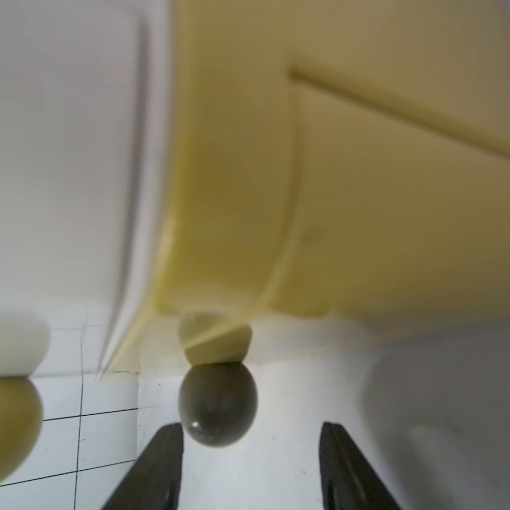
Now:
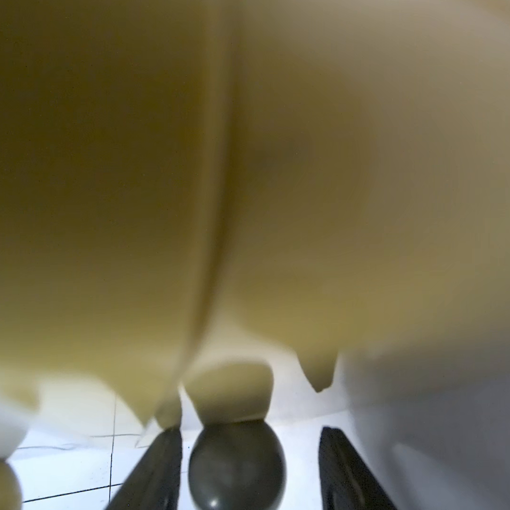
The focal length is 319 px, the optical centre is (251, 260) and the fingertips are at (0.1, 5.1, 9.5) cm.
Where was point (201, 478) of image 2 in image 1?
[187, 405]
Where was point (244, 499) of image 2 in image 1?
[222, 420]
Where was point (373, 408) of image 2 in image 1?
[345, 354]
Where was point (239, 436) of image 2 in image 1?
[220, 374]
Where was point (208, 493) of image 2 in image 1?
[193, 416]
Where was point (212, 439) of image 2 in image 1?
[198, 377]
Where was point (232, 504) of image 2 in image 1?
[212, 423]
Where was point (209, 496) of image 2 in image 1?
[194, 418]
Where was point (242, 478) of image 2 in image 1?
[221, 405]
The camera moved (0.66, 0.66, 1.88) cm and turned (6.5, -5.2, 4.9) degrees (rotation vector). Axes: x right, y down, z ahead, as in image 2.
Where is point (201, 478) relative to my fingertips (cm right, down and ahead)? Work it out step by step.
Match in image 1: (187, 405)
Lens distortion: small
With the camera's turn undone = (187, 405) rotated by (-6.5, 5.2, -4.9) degrees = (228, 453)
Disparity in x = 228 - 201 = 27 px
Pixels from centre = 228 - 251 = -23 px
Depth = (focal length * move right - pixels from centre * move ahead) / disparity = (319 * 0.66 - (-23) * 1.88) / 27 = (210.54 - (-43.24)) / 27 = 253.78 / 27 = 9.4 cm
Right of the camera: about -1.5 cm
Down from the camera: about 6.0 cm
Offset = (right, down, depth) - fingertips = (-1.5, 6.0, 9.4) - (0.1, 5.1, 9.5) = (-1.6, 0.9, -0.1) cm
Is that point where the fingertips would close? yes
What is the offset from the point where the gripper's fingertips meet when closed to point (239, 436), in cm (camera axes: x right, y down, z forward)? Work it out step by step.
Match in image 1: (220, 374)
Lens distortion: small
With the camera's turn undone = (220, 374) rotated by (-6.5, 5.2, -4.9) degrees = (260, 417)
Disparity in x = 260 - 239 = 21 px
Pixels from centre = 260 - 251 = 9 px
Depth = (focal length * move right - pixels from centre * move ahead) / disparity = (319 * 0.66 - 9 * 1.88) / 21 = (210.54 - 16.92) / 21 = 193.62 / 21 = 9.2 cm
Right of the camera: about -0.3 cm
Down from the camera: about 4.8 cm
Offset = (right, down, depth) - fingertips = (-0.3, 4.8, 9.2) - (0.1, 5.1, 9.5) = (-0.4, -0.3, -0.3) cm
Is that point where the fingertips would close? yes
